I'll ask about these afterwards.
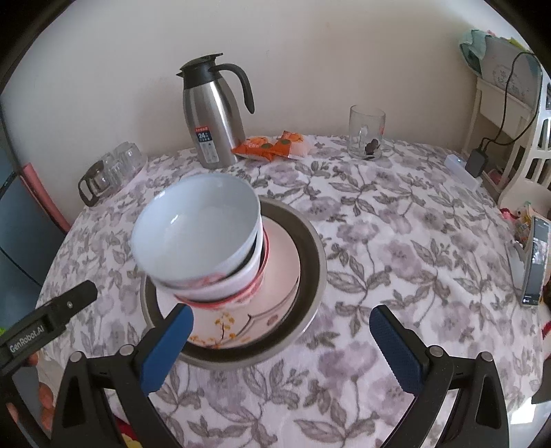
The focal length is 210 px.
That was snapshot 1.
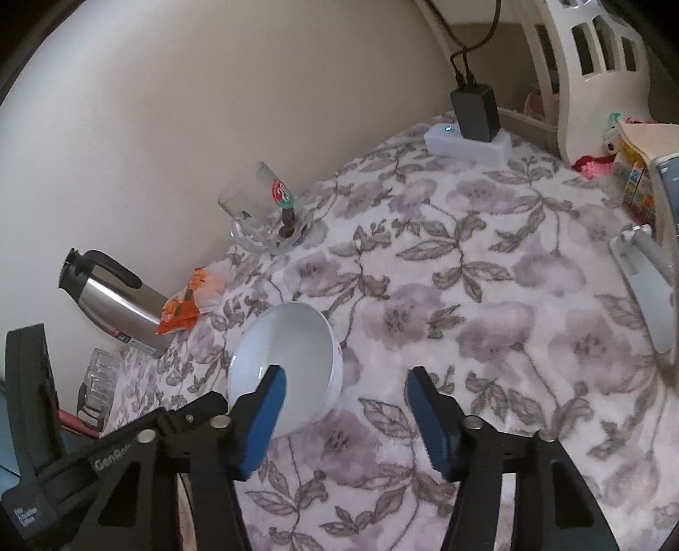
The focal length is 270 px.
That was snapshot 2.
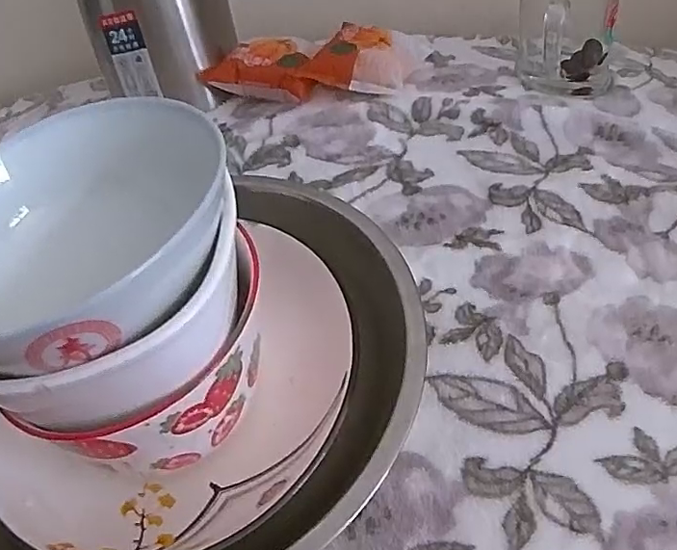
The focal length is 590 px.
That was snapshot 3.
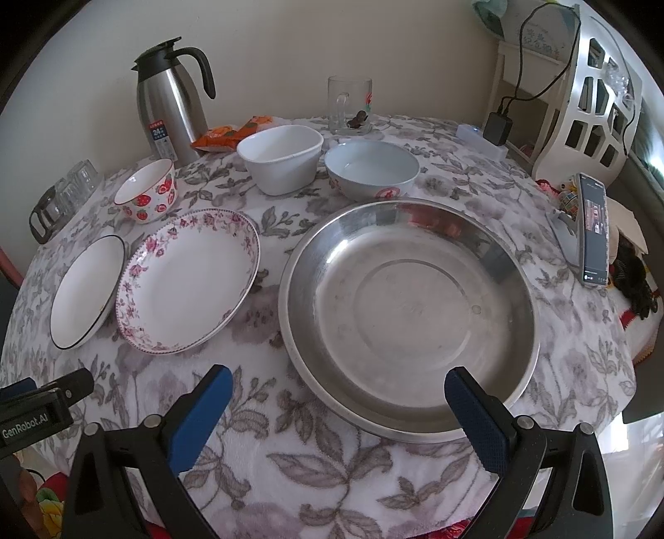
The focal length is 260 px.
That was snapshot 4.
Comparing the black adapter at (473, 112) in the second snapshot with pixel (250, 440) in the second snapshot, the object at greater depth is the black adapter at (473, 112) in the second snapshot.
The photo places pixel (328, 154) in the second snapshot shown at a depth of 443 mm.
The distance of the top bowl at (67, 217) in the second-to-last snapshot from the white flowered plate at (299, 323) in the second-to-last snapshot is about 105 mm.
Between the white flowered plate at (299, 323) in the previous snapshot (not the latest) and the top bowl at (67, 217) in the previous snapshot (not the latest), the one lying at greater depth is the white flowered plate.
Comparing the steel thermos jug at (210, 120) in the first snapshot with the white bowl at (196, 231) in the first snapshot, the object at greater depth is the steel thermos jug.
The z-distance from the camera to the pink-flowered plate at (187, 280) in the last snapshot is 241 mm.
